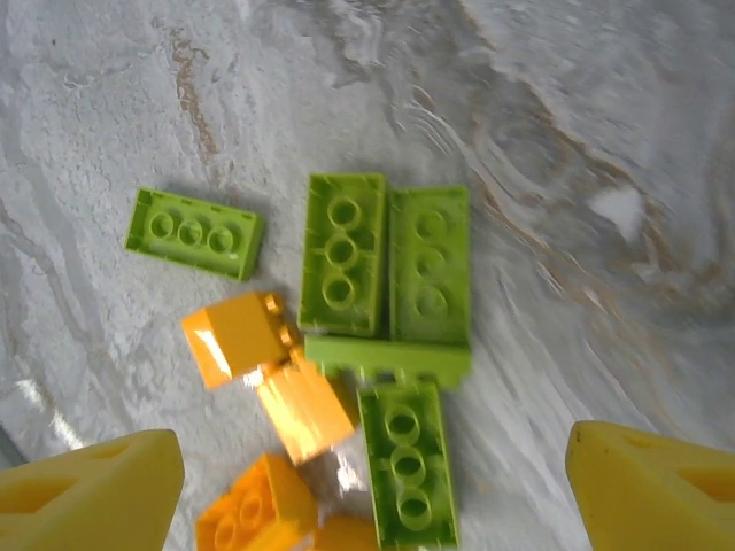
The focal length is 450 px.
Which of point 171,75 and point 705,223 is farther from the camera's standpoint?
point 171,75

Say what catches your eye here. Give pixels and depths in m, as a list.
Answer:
- table (597, 138): 0.183 m
- loose legos (343, 253): 0.185 m

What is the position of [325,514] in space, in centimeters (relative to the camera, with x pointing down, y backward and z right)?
(10.7, -20.0, -2.0)

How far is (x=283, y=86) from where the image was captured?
0.703 feet

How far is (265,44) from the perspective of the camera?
21.7cm

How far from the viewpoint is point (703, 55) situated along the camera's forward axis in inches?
6.93

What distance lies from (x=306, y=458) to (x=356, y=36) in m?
0.191

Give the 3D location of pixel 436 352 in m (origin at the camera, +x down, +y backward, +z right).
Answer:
(0.028, -0.162, 0.025)

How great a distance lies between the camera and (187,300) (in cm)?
22.0

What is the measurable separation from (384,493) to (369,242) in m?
0.101

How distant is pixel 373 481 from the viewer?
17.5cm

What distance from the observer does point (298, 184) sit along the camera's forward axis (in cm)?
21.0

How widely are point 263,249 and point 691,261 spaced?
18.1 centimetres

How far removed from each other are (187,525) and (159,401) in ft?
0.201

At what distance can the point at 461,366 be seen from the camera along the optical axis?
0.526ft

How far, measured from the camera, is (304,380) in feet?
0.622

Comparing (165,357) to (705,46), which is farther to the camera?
(165,357)

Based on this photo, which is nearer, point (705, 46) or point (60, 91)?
point (705, 46)
